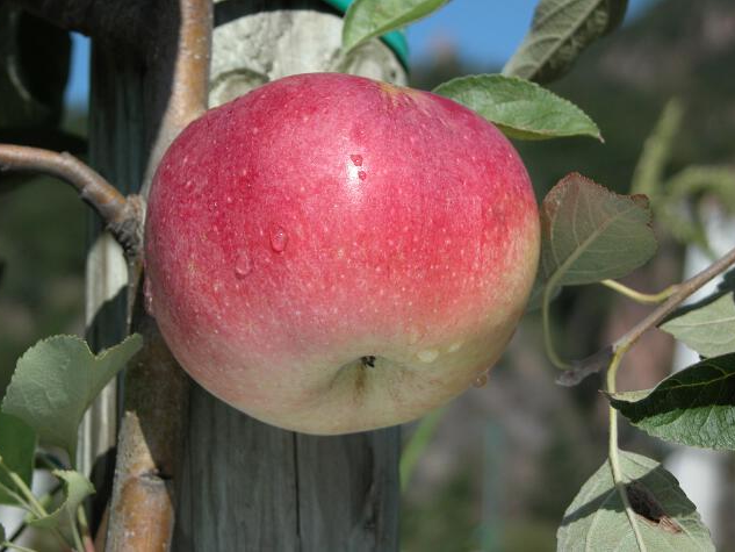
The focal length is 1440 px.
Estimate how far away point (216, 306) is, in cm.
29.5
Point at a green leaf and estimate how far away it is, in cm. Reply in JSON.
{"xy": [519, 107], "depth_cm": 33.8}
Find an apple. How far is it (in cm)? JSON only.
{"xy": [340, 251], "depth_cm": 29.0}
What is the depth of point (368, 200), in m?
0.29
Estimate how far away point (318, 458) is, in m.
0.35
